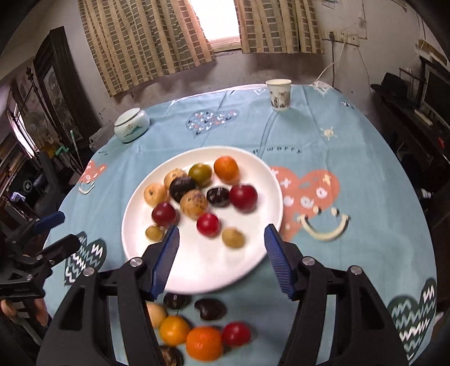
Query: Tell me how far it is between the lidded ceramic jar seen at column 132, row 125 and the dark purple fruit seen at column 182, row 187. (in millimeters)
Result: Approx. 385 millimeters.
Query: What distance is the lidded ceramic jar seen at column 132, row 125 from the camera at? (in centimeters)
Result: Approx. 49.1 centimeters.
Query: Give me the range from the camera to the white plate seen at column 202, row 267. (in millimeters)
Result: Approx. 206 millimeters.
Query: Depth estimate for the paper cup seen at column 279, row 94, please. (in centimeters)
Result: Approx. 39.8 centimeters.
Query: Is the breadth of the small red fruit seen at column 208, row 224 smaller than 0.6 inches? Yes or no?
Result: No.
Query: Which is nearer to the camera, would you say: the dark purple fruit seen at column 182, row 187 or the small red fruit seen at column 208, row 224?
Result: The small red fruit.
